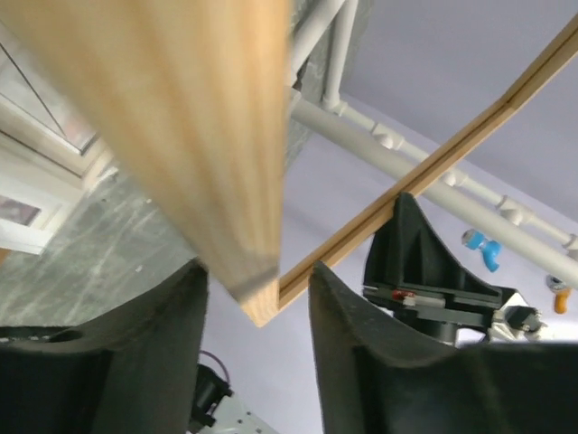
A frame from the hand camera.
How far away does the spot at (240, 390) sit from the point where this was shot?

838 mm

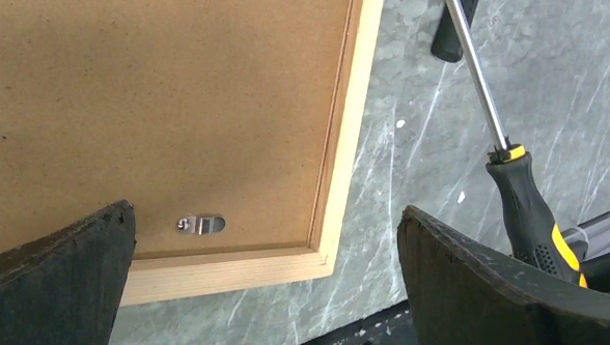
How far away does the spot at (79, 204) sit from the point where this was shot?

162 mm

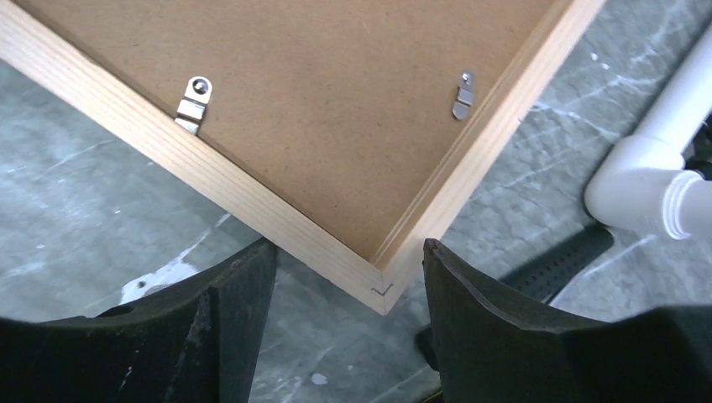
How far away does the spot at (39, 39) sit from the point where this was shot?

109 mm

